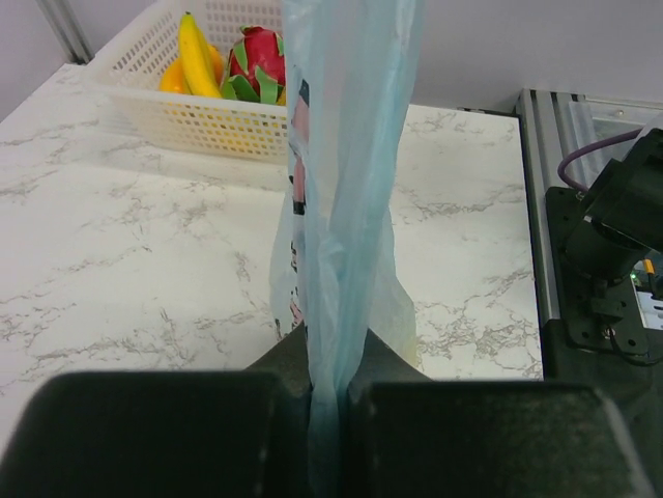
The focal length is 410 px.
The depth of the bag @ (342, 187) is 81 mm.
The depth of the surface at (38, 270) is 414 mm.
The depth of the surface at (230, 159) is 511 mm.
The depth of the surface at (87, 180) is 490 mm.
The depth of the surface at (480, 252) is 431 mm.
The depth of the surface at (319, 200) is 81 mm.
